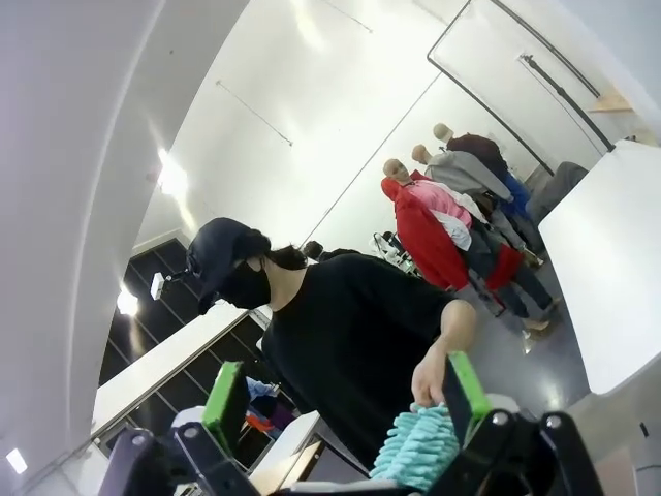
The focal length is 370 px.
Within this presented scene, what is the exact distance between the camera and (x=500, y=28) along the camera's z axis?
2.740 m

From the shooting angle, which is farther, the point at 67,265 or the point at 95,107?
the point at 67,265

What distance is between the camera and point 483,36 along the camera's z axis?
2860 mm

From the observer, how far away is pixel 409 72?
4.608 metres

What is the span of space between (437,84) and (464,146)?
1.977 m

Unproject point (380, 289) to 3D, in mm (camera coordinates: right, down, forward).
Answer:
(117, 73, 860)

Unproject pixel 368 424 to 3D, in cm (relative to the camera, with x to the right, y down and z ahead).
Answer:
(9.0, 39.6, 82.9)

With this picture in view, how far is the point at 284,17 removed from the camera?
4696 mm

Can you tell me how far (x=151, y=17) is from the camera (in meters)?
1.182

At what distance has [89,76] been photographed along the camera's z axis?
1122 mm

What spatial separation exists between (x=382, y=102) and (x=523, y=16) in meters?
2.566

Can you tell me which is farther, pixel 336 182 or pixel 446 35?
pixel 336 182

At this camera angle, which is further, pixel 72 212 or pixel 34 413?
pixel 34 413

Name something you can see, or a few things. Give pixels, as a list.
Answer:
- duster (418, 445)

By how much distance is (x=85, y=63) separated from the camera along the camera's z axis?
3.446 feet

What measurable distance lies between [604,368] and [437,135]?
10.084ft

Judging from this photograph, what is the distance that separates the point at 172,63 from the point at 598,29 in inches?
70.63

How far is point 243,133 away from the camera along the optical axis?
5.754 m
